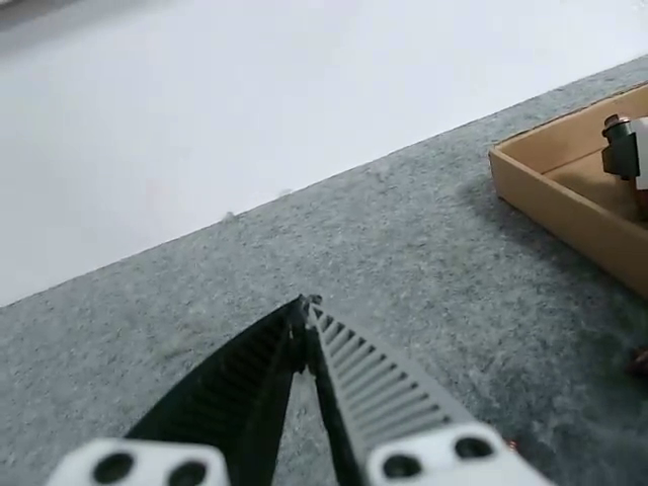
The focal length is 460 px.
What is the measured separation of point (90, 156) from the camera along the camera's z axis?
1.382 ft

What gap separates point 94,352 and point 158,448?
325 millimetres

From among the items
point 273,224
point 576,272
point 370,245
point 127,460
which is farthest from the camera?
point 273,224

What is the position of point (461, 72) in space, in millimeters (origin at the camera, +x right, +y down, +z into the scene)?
(135, -170, 454)

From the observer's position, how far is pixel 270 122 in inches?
17.30

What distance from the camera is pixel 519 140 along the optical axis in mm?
346

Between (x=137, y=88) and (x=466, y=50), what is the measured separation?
0.308 meters

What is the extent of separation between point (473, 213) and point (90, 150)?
0.340 meters

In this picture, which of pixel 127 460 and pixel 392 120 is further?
pixel 392 120

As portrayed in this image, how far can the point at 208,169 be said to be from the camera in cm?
45.0

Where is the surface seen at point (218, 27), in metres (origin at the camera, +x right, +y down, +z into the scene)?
(-0.090, -0.183, 0.388)

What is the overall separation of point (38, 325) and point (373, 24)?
1.332 ft

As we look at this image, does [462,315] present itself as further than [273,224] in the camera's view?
No

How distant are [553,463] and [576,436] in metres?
0.017

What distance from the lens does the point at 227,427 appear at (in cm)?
8.5

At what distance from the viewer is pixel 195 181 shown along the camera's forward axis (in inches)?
17.87

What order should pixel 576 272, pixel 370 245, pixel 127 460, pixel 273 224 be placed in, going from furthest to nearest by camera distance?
pixel 273 224
pixel 370 245
pixel 576 272
pixel 127 460

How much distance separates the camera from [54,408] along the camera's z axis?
0.318 metres

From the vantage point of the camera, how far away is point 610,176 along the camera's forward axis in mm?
336

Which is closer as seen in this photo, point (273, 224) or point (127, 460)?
point (127, 460)

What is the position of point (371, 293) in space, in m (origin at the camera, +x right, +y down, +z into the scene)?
(0.032, 0.034, 0.316)

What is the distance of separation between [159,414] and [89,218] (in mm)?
419

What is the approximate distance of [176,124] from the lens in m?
0.422
